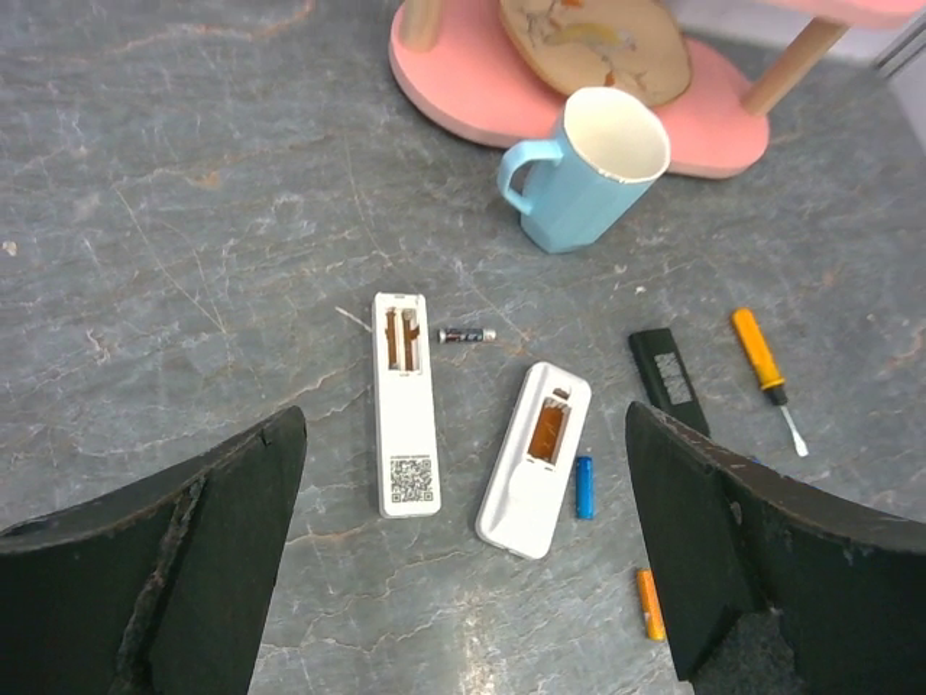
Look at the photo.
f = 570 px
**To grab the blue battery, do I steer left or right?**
right

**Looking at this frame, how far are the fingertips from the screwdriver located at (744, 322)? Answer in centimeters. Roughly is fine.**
42 centimeters

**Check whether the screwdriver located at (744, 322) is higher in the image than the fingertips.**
yes

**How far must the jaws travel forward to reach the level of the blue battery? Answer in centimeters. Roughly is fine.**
11 centimeters

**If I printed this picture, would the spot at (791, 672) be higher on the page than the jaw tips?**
no

